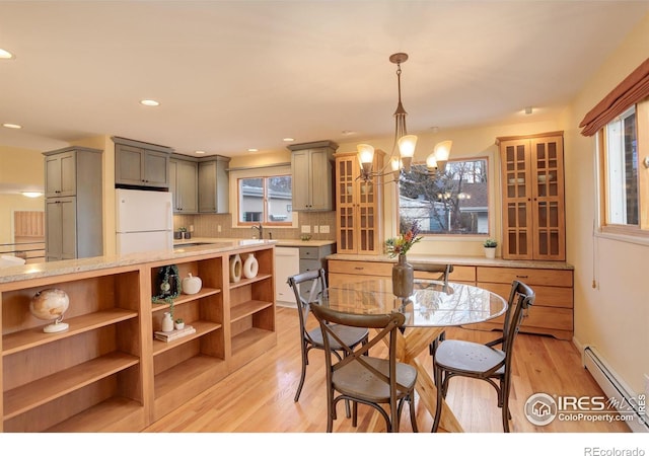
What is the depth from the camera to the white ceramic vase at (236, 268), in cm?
291.0
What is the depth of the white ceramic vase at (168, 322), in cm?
233.2
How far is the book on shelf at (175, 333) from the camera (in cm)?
232.1
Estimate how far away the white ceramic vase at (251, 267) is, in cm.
307.8
